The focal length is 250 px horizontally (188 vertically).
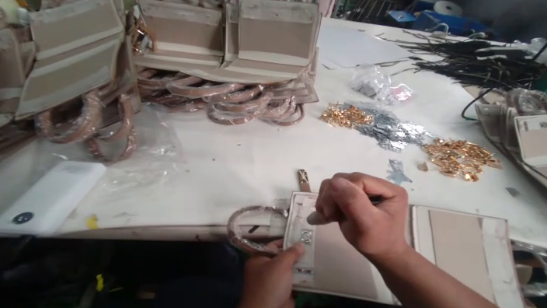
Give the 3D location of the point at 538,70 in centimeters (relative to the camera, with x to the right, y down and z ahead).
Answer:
(122.2, -51.2, 102.0)

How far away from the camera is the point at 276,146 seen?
0.541 meters

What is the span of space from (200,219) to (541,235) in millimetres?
602

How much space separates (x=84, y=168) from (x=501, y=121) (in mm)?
975

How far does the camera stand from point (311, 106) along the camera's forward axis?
0.665 m

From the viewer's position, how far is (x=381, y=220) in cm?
20.3

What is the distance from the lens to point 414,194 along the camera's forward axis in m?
0.467

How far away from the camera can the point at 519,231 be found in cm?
41.6

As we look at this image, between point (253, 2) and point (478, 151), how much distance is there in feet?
2.341

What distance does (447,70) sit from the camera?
3.302 feet

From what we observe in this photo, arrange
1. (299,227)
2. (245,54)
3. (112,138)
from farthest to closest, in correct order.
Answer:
(245,54)
(112,138)
(299,227)

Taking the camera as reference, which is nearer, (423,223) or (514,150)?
(423,223)

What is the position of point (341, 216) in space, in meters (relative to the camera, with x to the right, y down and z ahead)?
(0.062, 0.076, 0.218)

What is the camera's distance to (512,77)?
0.965 meters

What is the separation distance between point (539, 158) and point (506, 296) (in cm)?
44.2

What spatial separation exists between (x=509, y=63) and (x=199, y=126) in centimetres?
143.3

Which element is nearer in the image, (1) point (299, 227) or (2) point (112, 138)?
(1) point (299, 227)

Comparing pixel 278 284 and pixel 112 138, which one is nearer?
pixel 278 284

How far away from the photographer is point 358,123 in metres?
0.622

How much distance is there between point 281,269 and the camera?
0.309 m

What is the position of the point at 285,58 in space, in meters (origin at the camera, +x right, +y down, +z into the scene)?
(0.030, -0.303, 0.579)

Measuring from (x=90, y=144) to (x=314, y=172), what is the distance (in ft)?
1.394

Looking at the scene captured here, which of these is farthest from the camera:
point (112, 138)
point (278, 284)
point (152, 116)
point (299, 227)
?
point (152, 116)
